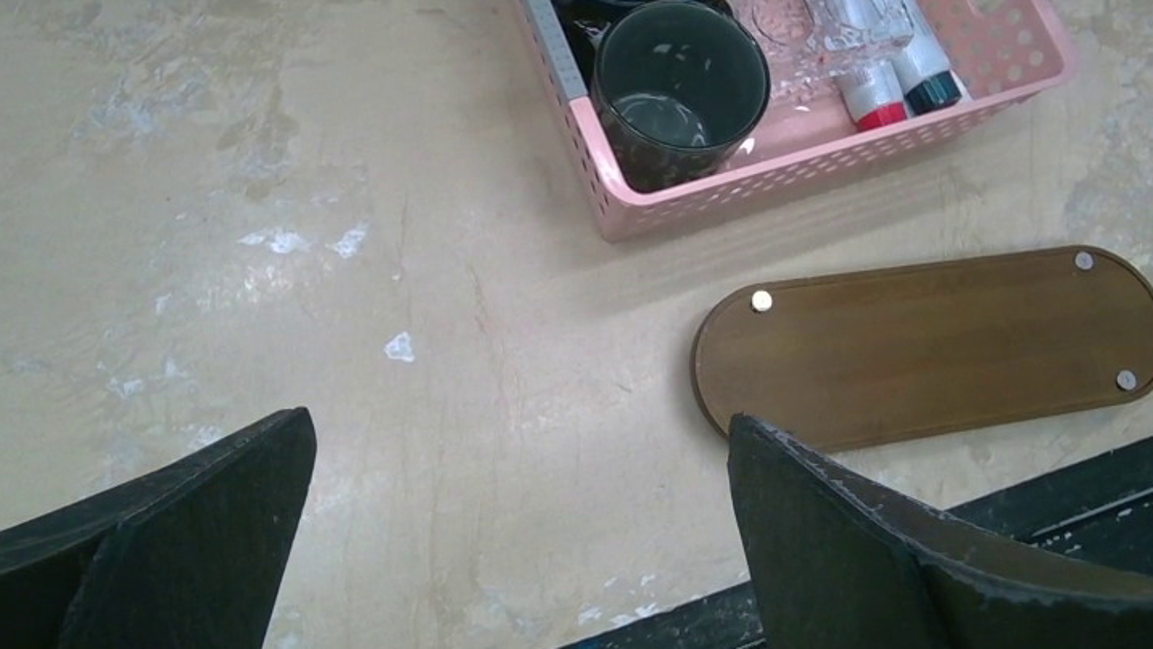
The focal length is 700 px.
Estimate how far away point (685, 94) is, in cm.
39.6
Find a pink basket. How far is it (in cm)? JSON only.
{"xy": [1012, 50], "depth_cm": 42.1}
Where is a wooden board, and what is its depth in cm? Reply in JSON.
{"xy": [897, 355], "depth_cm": 40.2}
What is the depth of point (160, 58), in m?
0.418
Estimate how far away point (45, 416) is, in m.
0.364
